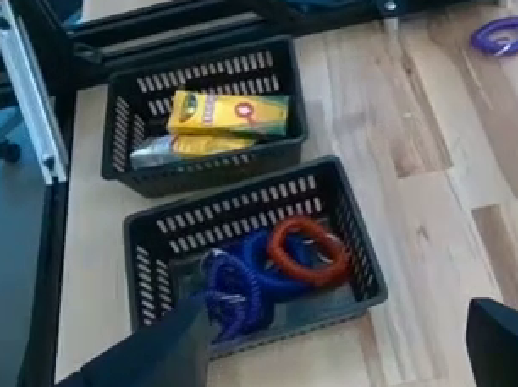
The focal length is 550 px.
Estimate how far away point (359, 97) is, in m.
0.473
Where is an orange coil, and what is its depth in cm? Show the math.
Location: (329, 276)
Edges: (275, 226), (341, 282)
Size in pixels = √((341 - 275)² + (282 - 226)²) = 87 px
Physical size ≈ 6.1 cm
Depth = focal length × physical size / size in pixels = 550 × 6.1 / 87 = 38.6 cm
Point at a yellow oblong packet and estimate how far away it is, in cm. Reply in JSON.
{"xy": [209, 114], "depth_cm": 44.6}
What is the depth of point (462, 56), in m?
0.478
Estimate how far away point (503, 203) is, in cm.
40.0
